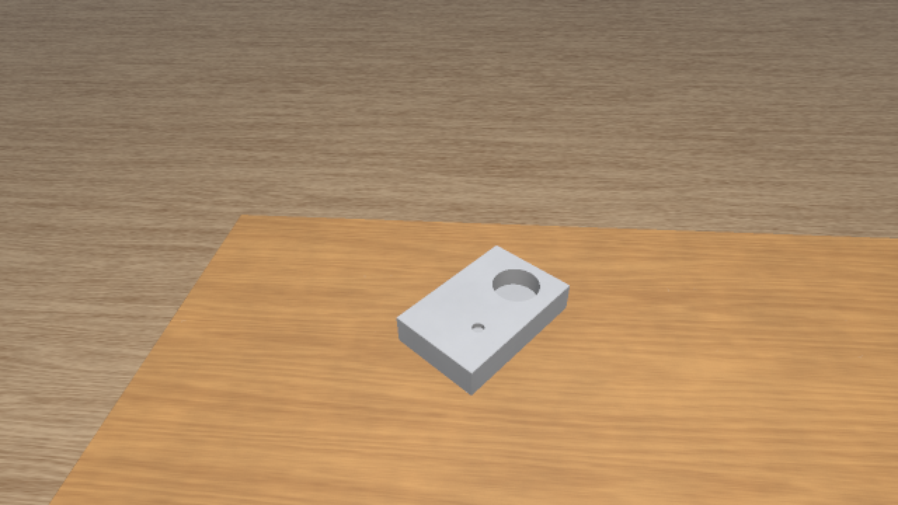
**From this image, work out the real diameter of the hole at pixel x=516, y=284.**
5.0cm

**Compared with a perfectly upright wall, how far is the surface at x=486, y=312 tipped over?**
90°

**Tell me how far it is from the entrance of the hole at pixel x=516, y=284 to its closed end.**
2.3cm

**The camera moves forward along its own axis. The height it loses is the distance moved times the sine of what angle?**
40°

